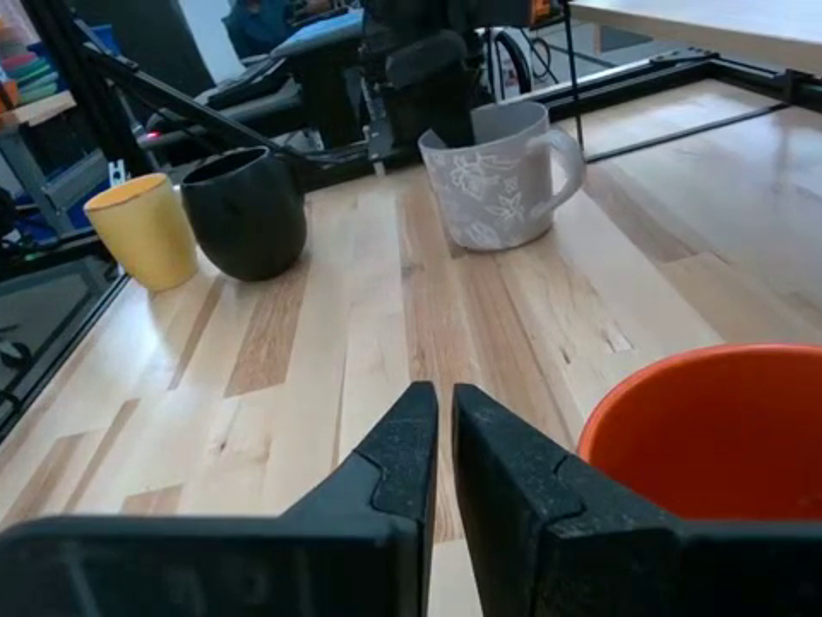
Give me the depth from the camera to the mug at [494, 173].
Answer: 16.6 in.
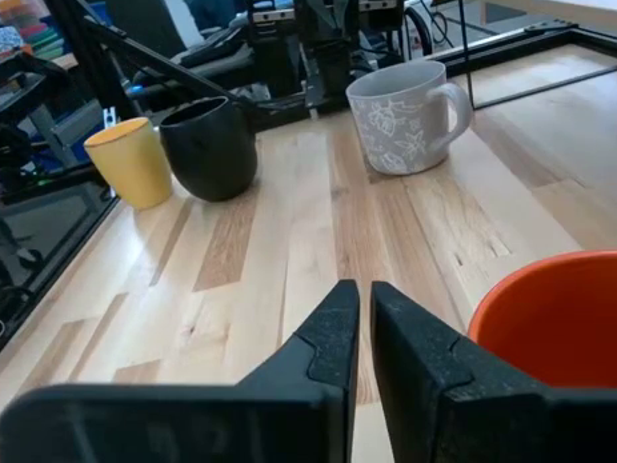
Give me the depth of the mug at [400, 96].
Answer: 16.1 in.
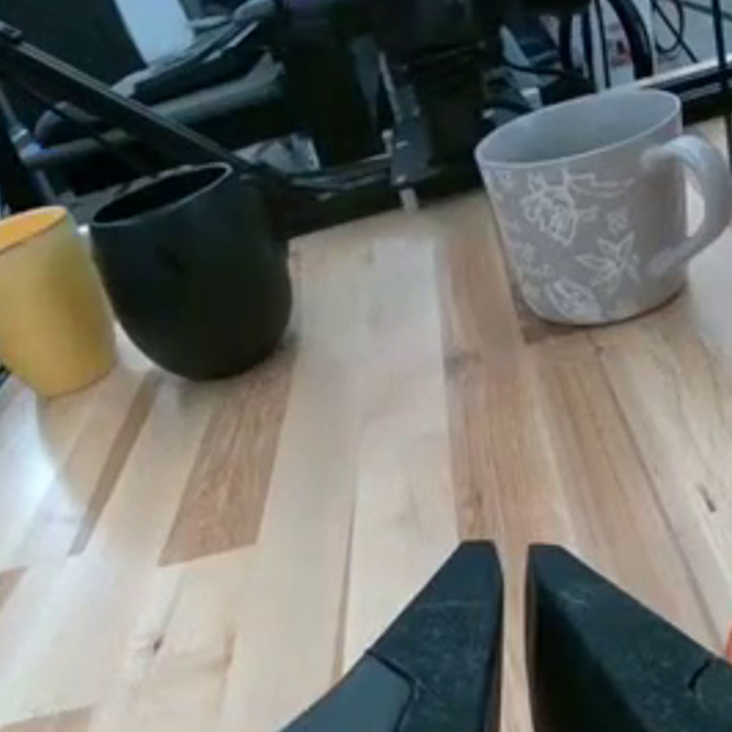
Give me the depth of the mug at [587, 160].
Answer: 16.1 in.
